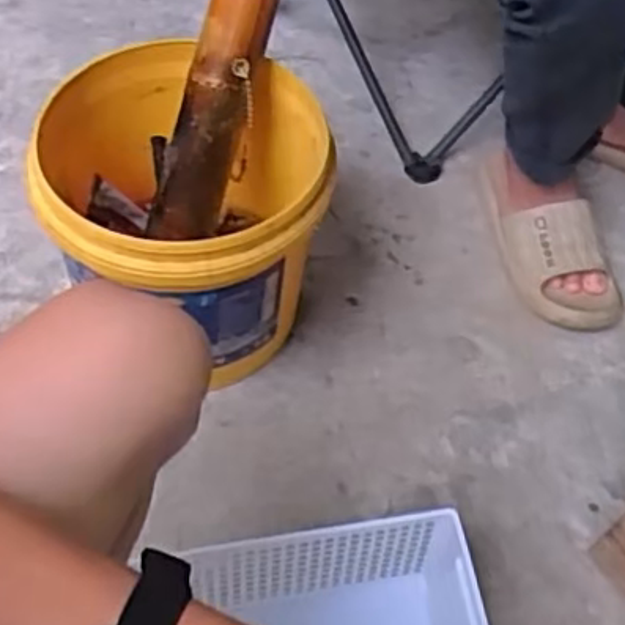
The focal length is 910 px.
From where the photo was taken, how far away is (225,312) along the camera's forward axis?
82.0 cm

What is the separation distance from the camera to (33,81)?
1.135 m

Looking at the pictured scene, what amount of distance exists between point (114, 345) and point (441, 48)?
2.946 ft

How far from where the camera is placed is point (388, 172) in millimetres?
1096

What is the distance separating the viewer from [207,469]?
2.927 feet

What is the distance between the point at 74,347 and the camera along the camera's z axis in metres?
0.468

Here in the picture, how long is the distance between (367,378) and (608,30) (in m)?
0.422

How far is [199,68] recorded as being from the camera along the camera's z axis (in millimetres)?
802

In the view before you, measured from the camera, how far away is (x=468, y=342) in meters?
0.976

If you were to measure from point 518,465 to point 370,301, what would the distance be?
231 millimetres

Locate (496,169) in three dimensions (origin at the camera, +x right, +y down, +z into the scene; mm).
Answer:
(226, -175, 1079)

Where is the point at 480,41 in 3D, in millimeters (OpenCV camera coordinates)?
(241, -386, 1237)

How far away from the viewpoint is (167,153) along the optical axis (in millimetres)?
825

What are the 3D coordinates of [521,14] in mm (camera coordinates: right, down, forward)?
(186, -263, 760)

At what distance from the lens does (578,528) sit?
2.844 ft
